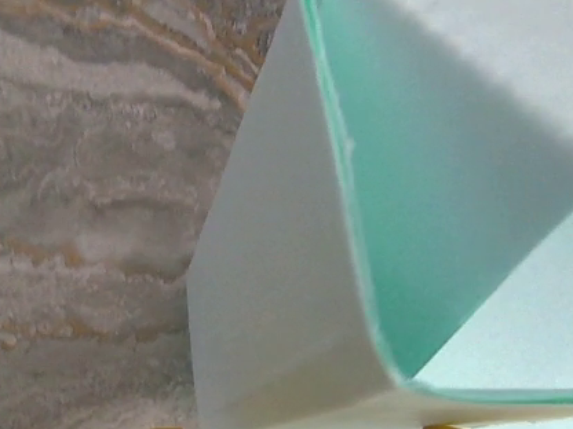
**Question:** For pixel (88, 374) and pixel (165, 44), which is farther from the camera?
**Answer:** Out of pixel (88, 374) and pixel (165, 44), the one further from the camera is pixel (165, 44).

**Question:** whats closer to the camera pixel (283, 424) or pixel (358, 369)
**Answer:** From the camera's viewpoint, the closer of pixel (283, 424) and pixel (358, 369) is pixel (358, 369).

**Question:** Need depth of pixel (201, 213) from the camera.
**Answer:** Pixel (201, 213) is at a depth of 6 inches.

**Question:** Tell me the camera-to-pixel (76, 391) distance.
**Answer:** The range from the camera to pixel (76, 391) is 5 inches.

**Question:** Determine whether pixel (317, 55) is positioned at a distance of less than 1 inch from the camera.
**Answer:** no

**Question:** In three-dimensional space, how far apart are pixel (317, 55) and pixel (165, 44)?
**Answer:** As the crow flies, pixel (317, 55) to pixel (165, 44) is 5 inches.

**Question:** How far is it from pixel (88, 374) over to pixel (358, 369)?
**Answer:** A string stretched from pixel (88, 374) to pixel (358, 369) would measure 4 inches.

